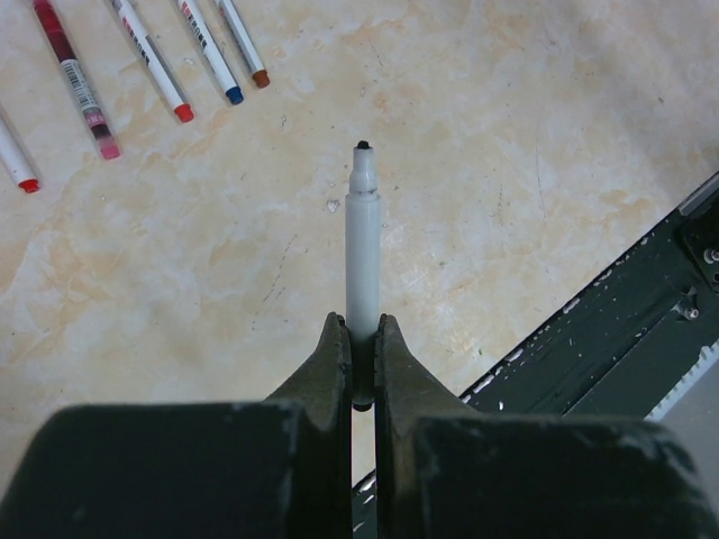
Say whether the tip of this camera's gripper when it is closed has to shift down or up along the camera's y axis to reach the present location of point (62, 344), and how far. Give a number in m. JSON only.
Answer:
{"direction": "down", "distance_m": 0.024}

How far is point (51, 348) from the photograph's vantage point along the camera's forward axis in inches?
9.85

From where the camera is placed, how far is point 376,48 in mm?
314

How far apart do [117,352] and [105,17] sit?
0.20 metres

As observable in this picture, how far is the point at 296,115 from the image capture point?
296 mm

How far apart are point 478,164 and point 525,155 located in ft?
0.14

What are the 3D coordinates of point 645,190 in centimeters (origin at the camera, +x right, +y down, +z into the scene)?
(24.2, -6.9, 37.6)

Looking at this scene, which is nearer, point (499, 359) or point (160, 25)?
point (160, 25)

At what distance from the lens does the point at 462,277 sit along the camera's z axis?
32.4 centimetres

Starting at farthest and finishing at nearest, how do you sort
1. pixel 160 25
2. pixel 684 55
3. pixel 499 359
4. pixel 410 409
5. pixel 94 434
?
pixel 684 55
pixel 499 359
pixel 160 25
pixel 410 409
pixel 94 434

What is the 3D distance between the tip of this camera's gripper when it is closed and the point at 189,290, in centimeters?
16.6

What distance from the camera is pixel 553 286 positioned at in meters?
0.34

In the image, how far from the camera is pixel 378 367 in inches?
3.92

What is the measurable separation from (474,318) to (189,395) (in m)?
0.20

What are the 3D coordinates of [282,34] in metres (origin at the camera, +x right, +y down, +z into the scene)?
(-0.056, -0.161, 0.296)

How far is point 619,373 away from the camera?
351mm

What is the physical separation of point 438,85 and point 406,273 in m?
0.14

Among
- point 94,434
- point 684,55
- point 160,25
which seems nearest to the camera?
point 94,434

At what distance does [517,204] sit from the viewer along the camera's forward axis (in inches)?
13.38

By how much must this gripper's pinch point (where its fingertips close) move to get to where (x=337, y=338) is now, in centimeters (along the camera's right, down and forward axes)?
(-0.8, -0.1, -3.0)

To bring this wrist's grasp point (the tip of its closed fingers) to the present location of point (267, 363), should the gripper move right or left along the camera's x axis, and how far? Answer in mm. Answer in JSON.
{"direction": "left", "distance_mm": 64}

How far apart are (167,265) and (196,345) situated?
52mm

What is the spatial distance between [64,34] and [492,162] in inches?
11.48

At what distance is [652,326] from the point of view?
14.37 inches

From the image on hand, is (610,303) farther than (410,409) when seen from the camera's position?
Yes

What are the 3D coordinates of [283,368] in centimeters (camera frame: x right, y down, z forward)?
(-5.3, 6.4, 28.6)

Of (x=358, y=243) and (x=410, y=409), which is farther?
(x=358, y=243)
